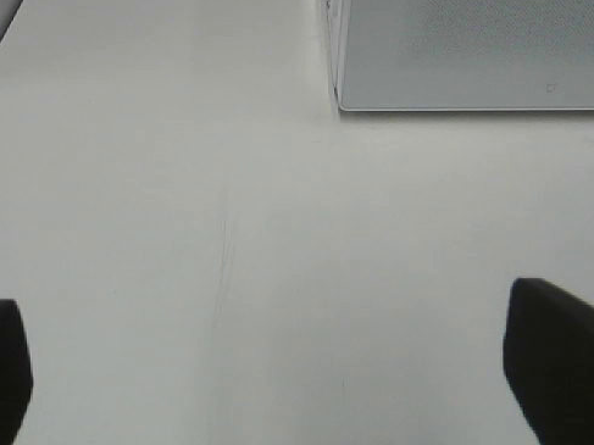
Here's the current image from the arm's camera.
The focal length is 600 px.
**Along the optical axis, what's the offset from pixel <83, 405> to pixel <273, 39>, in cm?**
About 24.8 cm.

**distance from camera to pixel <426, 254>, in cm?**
Looks like 45.6 cm.

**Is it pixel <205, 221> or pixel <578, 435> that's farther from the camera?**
pixel <205, 221>

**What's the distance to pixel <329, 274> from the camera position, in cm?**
The depth is 44.3 cm.

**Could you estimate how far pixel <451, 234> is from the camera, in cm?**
Depth: 46.7 cm.

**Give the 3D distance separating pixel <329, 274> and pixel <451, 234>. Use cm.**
About 10.1 cm apart.

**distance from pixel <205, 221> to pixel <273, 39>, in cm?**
It comes to 25.2 cm.

